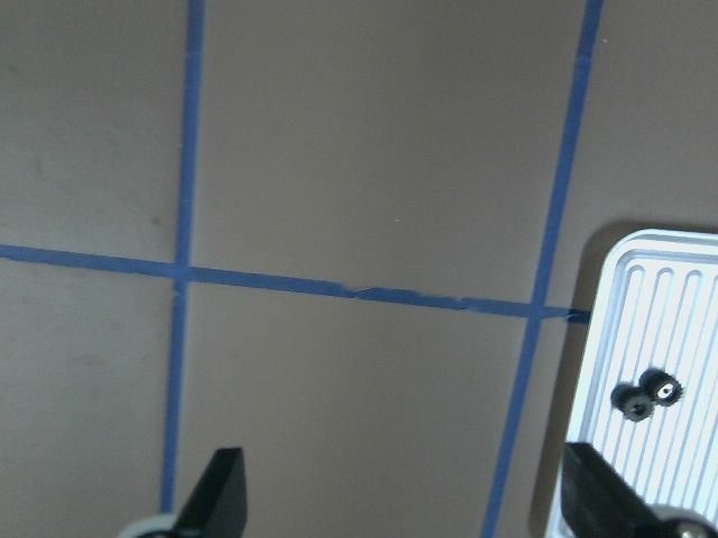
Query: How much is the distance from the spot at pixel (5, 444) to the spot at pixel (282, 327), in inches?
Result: 8.6
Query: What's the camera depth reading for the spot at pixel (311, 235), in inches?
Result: 13.5
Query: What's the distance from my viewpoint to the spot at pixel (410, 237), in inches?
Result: 13.6
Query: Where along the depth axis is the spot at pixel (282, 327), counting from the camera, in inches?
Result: 14.1
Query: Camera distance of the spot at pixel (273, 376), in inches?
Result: 14.3
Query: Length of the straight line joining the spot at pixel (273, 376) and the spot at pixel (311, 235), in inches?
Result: 4.1
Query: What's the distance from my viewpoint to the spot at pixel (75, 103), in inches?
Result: 12.7
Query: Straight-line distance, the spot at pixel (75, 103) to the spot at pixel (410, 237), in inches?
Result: 8.9
